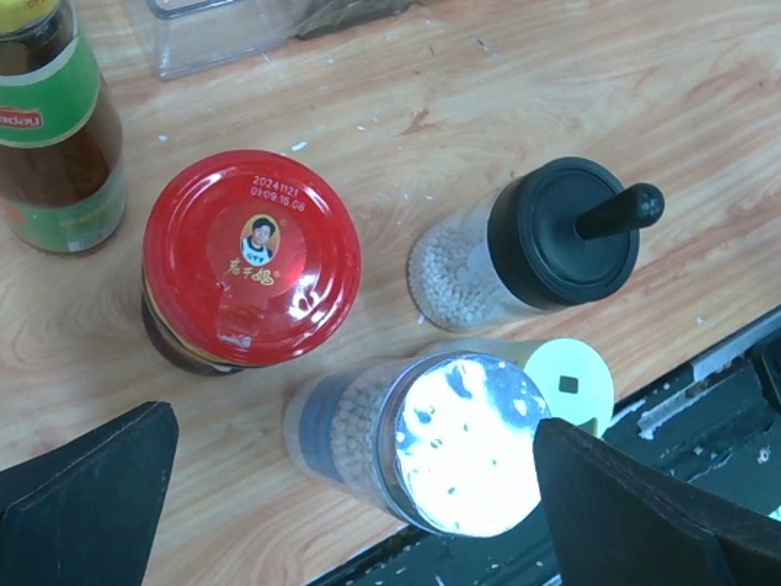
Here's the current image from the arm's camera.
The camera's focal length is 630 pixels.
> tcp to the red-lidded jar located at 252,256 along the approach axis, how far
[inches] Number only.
2.3
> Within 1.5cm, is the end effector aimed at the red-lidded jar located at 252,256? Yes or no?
no
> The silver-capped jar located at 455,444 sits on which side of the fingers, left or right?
right
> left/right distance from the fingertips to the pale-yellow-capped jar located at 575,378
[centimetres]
right 8.9
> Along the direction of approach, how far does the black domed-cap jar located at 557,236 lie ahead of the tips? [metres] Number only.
0.117
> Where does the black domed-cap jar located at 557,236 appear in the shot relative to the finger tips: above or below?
above
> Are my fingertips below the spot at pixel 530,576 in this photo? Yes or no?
no
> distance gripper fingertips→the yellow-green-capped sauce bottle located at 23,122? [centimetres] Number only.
11.8
